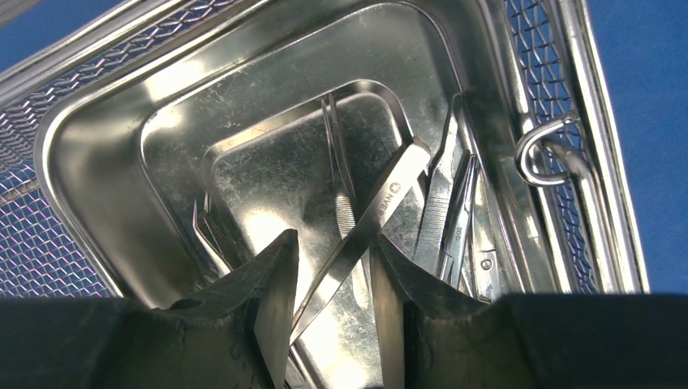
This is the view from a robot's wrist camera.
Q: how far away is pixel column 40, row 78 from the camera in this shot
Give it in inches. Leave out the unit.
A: 3.7
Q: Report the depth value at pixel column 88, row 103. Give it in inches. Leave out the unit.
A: 4.5
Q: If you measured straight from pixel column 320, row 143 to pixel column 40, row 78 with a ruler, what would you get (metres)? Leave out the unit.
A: 0.096
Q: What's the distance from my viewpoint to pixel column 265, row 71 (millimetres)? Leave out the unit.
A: 150
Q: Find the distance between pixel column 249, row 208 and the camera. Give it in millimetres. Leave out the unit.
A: 170
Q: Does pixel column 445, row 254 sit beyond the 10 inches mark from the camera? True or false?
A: false
